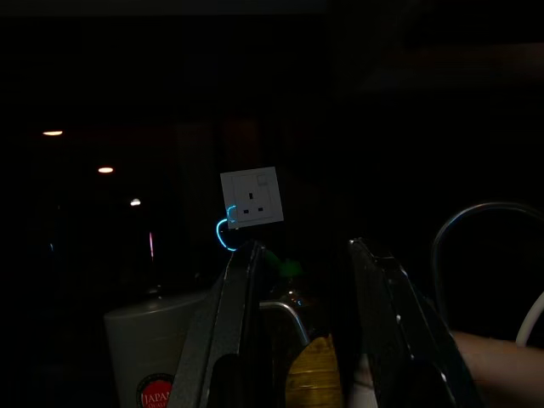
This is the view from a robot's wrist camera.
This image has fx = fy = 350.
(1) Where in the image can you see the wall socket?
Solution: (x=251, y=198)
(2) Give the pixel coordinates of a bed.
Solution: Not in the image.
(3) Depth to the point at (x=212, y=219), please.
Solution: About 50.9 centimeters.
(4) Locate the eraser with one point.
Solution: Not visible.
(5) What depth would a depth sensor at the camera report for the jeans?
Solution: No jeans visible.
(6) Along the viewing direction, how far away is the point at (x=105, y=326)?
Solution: About 36.4 centimeters.
